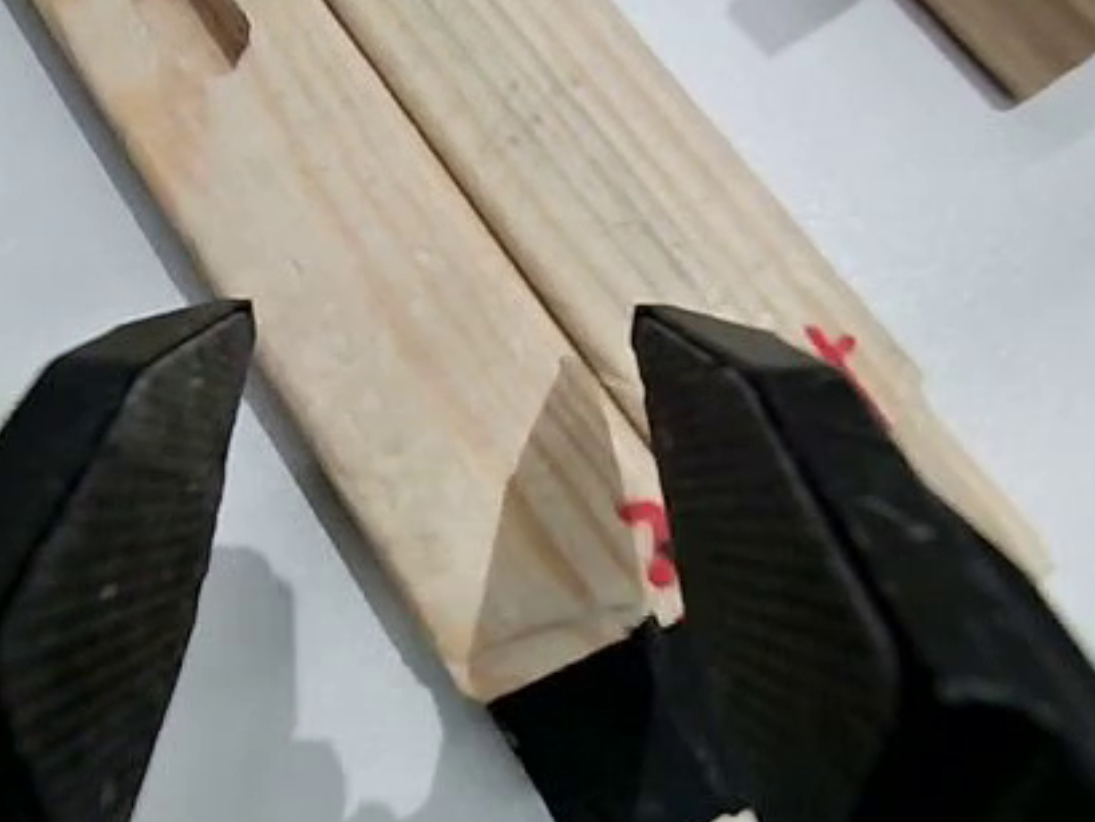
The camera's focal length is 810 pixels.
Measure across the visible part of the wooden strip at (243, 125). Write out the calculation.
Real size ≈ 3.6 cm
Opposite edges: (151, 183), (360, 53)
Size in the image = √((360 - 151)² + (183 - 53)²) = 246 px
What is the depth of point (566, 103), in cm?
12.1
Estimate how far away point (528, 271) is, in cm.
11.5
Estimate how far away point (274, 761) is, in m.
0.110
